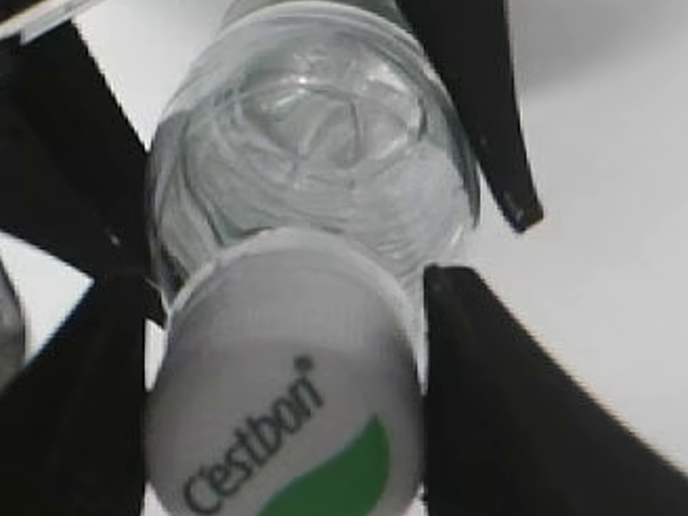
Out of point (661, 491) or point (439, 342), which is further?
point (439, 342)

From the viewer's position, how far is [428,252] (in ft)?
0.546

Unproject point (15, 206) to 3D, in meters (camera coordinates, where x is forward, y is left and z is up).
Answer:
(0.157, 0.050, 0.008)

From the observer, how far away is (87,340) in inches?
3.93

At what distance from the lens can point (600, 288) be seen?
0.977 ft

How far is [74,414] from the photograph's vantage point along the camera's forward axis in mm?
88

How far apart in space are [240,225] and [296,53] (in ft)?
0.096

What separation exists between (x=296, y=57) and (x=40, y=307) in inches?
6.55

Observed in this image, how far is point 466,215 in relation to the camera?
17.2 centimetres

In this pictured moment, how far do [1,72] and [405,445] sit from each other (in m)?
0.081

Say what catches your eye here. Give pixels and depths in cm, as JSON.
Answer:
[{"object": "cap", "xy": [288, 431], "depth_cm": 10.7}]

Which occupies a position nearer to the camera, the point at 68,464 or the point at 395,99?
the point at 68,464

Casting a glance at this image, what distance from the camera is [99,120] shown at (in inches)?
6.69

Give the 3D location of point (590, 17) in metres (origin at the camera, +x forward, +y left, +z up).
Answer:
(0.264, -0.064, 0.062)

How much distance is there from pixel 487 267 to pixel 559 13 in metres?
0.074

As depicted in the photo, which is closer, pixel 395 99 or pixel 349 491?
pixel 349 491

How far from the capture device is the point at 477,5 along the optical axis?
6.01 inches

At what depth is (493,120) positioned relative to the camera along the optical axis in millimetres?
164
